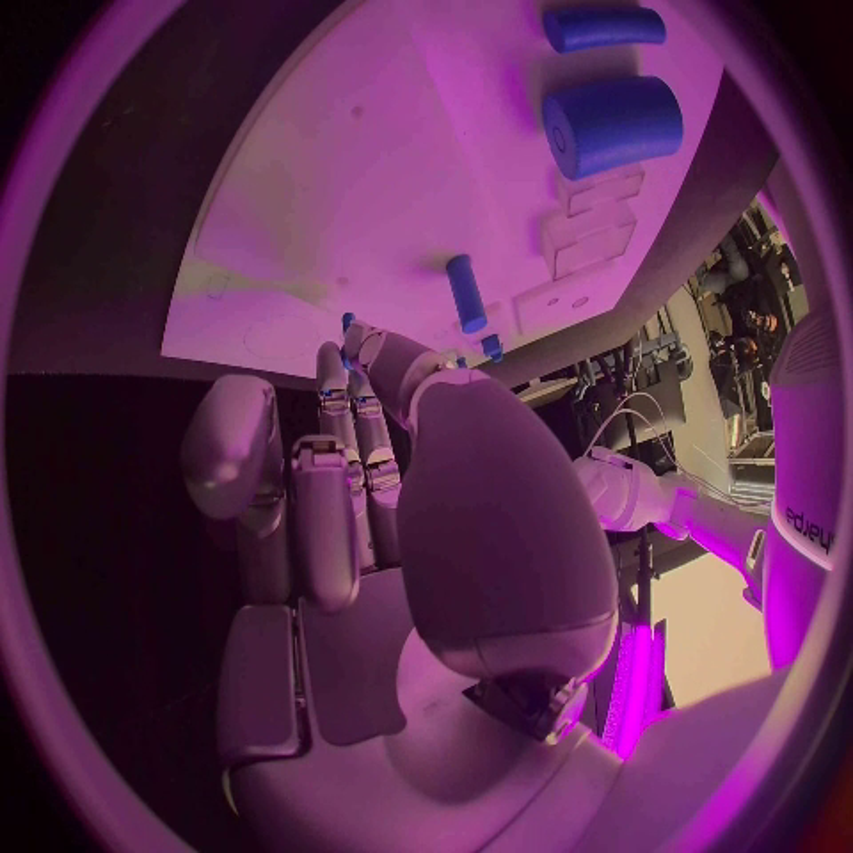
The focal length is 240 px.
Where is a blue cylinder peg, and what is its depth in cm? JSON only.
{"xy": [466, 294], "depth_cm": 13.2}
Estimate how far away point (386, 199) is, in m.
0.10
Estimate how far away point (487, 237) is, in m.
0.14
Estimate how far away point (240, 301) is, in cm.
12.0
